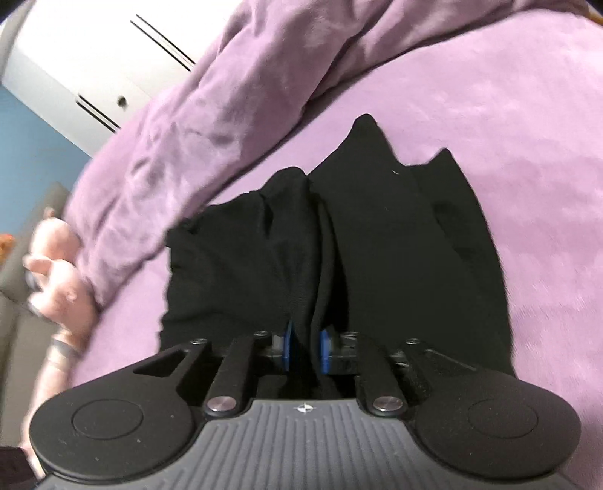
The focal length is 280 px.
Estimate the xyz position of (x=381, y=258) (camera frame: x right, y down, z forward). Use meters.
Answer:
(0.037, 0.001, 0.131)

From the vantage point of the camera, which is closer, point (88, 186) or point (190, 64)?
point (88, 186)

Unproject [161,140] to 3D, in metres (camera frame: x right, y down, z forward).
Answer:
(-0.240, -0.192, 0.397)

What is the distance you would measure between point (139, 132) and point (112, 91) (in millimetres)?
1480

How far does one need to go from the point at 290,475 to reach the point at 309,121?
1.192 ft

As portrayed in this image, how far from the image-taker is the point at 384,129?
224 mm

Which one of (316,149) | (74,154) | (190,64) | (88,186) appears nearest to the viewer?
(316,149)

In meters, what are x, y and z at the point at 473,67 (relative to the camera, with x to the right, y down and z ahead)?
(0.158, -0.176, 0.182)

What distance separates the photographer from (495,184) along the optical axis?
0.438ft

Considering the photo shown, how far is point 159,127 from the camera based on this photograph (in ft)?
1.594

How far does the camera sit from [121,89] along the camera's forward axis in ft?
4.810

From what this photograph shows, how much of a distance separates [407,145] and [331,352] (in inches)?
6.83

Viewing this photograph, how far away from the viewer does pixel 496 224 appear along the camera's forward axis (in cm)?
12.3

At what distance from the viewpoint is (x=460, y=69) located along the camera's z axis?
19.2cm

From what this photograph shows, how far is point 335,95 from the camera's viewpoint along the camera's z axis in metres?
0.321

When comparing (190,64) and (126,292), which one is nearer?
(126,292)

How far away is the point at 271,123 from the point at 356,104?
0.118 m

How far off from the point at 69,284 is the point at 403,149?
80.8cm

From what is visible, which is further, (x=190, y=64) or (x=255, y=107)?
(x=190, y=64)

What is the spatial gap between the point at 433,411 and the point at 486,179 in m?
0.145

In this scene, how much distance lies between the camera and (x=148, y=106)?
718 mm

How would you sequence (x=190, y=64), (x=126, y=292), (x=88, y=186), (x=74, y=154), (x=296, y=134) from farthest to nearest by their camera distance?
1. (x=74, y=154)
2. (x=190, y=64)
3. (x=88, y=186)
4. (x=126, y=292)
5. (x=296, y=134)

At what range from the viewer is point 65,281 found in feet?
1.797
